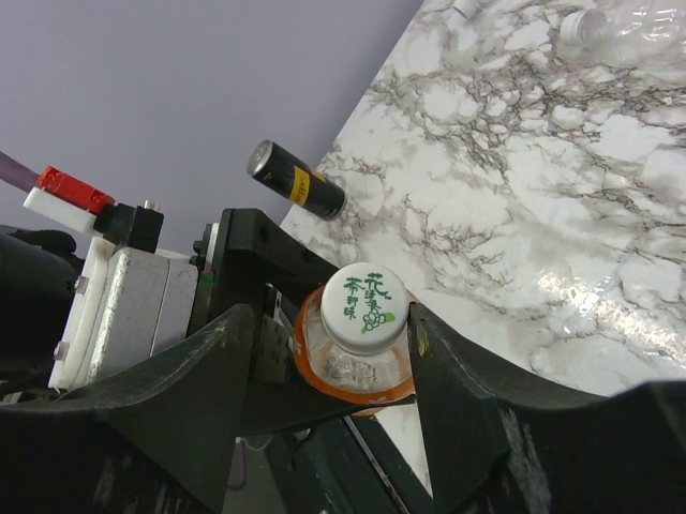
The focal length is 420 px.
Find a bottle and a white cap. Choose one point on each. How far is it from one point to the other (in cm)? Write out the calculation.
Bottle: at (351, 352), depth ≈ 14.6 cm
White cap: at (366, 299), depth ≈ 14.2 cm
Offset in the image plane ≈ 2.0 cm
Depth offset = 14.6 - 14.2 = 0.4 cm
Distance = √(offset in the image plane² + depth offset²) = √(2.0² + 0.4²) = 2.0 cm
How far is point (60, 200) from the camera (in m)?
0.12
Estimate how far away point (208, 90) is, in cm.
64.0
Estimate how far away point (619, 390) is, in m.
0.30
